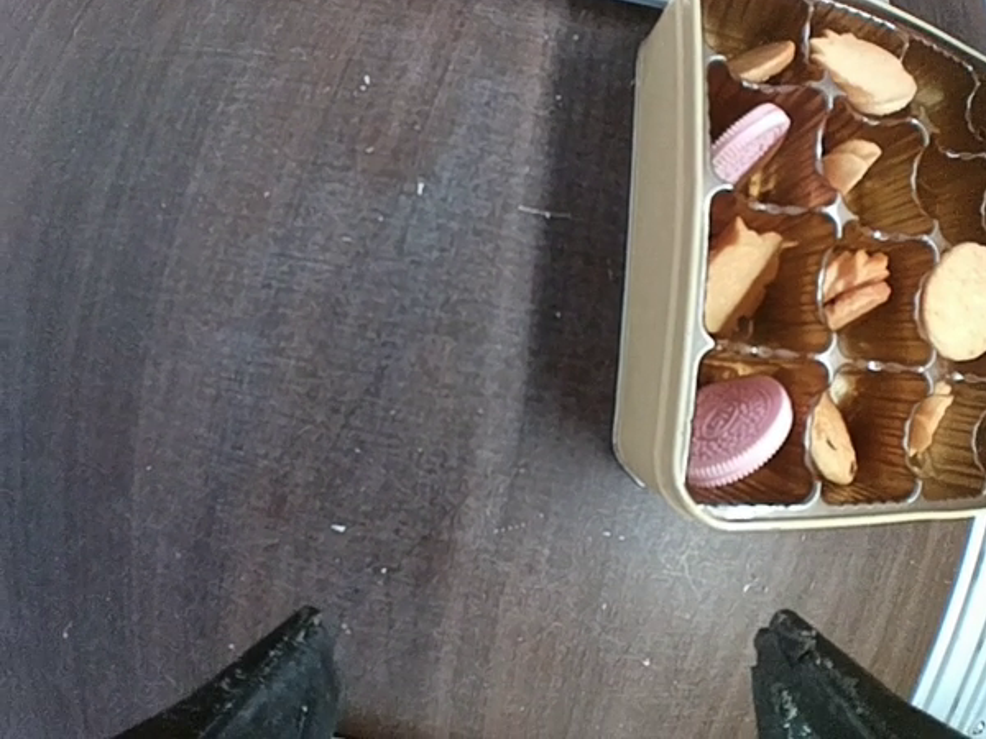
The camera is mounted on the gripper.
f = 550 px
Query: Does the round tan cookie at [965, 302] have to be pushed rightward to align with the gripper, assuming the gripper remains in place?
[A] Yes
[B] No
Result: B
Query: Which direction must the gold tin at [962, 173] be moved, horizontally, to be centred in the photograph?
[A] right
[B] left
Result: B
